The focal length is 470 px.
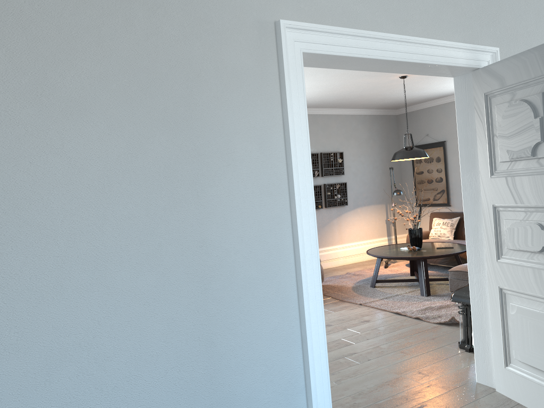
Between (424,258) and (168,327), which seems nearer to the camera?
(168,327)

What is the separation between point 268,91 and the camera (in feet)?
7.13

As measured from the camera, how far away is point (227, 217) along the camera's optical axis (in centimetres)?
205

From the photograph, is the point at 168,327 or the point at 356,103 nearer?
the point at 168,327

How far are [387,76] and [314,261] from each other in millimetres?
4396

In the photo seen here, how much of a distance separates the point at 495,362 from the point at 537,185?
121 cm

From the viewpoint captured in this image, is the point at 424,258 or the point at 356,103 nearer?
the point at 424,258

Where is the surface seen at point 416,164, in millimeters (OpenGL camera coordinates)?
(2668, 673, -8683)

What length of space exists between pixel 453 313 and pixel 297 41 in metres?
3.58

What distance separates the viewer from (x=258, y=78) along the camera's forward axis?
2.15 meters

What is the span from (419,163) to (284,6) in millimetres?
6931

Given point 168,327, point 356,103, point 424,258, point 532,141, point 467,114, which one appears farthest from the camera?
point 356,103

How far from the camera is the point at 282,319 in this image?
2183 mm

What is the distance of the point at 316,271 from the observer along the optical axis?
2266 millimetres

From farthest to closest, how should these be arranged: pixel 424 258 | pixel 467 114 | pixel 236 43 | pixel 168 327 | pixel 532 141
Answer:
pixel 424 258 > pixel 467 114 > pixel 532 141 > pixel 236 43 > pixel 168 327

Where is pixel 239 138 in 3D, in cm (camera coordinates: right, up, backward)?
(-14, 28, -209)

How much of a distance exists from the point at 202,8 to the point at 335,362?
2.87 metres

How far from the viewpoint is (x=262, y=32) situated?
85.2 inches

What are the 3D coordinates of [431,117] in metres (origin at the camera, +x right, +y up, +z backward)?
(2.83, 1.49, -8.36)

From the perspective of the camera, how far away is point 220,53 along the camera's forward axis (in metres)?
2.05

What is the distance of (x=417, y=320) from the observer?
15.4 ft

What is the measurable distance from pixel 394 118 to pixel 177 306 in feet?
25.8

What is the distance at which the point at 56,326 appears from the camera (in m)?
1.70
